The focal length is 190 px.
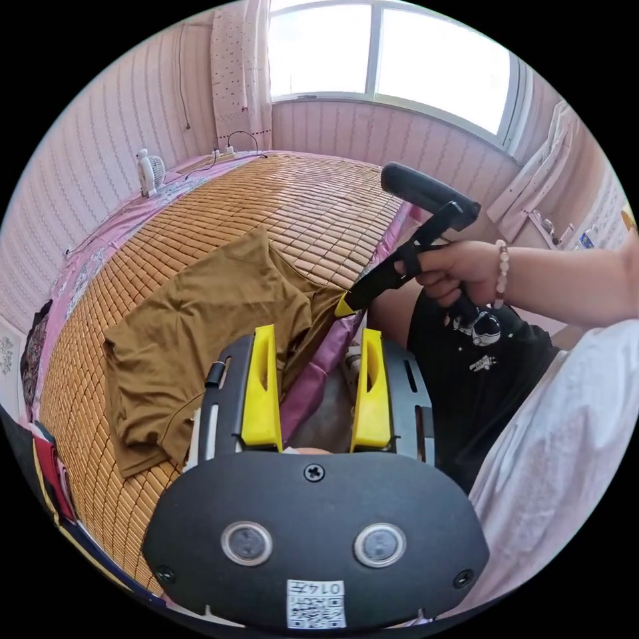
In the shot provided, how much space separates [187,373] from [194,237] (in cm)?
36.6

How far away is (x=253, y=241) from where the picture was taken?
0.345 metres

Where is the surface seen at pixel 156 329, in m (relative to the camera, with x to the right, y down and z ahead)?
(-0.296, 0.005, 0.256)

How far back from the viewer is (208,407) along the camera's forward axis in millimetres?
66

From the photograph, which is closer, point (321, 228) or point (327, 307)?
point (327, 307)

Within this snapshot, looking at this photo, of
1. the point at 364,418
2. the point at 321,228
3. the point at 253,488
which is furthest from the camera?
the point at 321,228

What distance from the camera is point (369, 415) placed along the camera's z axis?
6.8cm

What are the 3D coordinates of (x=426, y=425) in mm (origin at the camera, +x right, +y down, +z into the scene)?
(43, 40, 63)

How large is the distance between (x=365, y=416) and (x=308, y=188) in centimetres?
63.5

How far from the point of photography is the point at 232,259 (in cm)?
32.8

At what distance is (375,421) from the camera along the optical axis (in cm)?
6.6

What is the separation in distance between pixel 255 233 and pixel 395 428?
40.7cm

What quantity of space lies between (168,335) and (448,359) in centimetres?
41.6

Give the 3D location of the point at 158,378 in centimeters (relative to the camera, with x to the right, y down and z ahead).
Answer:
(-25.3, 8.0, 21.6)

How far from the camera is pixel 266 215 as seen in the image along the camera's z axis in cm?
42.0

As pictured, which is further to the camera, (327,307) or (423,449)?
(327,307)

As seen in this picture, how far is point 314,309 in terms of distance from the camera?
292mm

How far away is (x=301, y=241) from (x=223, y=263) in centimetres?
16.4

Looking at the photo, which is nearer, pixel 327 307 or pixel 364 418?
pixel 364 418

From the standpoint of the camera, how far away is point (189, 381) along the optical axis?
0.727 feet

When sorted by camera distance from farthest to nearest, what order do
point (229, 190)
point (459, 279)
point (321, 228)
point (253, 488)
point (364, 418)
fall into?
1. point (229, 190)
2. point (321, 228)
3. point (459, 279)
4. point (364, 418)
5. point (253, 488)

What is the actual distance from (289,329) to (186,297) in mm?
205

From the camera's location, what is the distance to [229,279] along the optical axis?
0.305m
